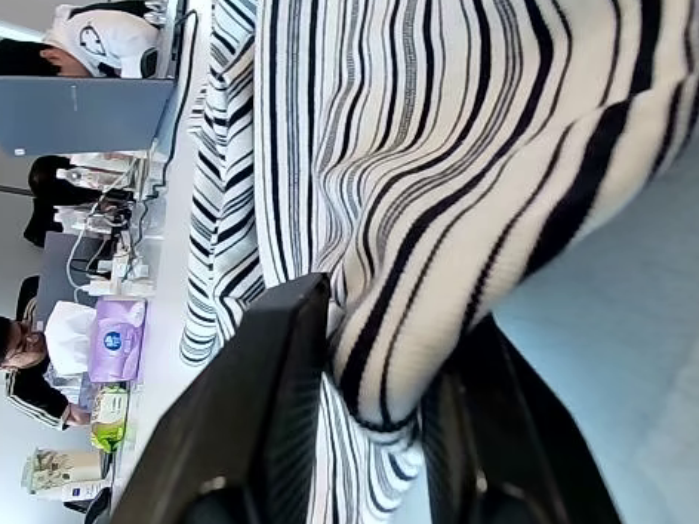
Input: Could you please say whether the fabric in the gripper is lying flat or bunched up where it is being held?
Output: It is bunched up where the gripper is holding it.
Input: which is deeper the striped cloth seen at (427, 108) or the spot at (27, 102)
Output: the spot at (27, 102)
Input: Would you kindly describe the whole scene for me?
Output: A dark gripper is pinching a piece of striped fabric in a view that is turned on its side. Behind it is a pale table with a purple tissue pack, a green packet, bottles and cables. People are visible in the background, one of them behind a grey screen or laptop lid.
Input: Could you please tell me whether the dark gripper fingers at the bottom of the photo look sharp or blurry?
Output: Rather blurry
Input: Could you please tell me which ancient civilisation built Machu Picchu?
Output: The Inca
